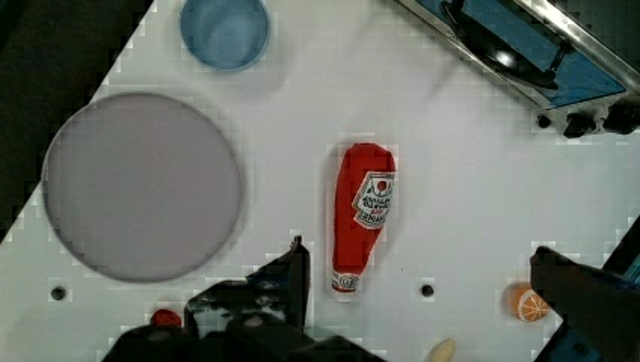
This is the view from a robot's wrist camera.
> For the log: distance between the surface at column 317, row 331 and the surface at column 578, row 255? Write numbers in words.
Thirty-three centimetres.
> Depth estimate for the surface at column 578, row 255, please. Write numbers in words.
Fifty-seven centimetres.
> What's the z-distance of the surface at column 317, row 331 from the camera? Write numbers in words.
Fifty-eight centimetres.
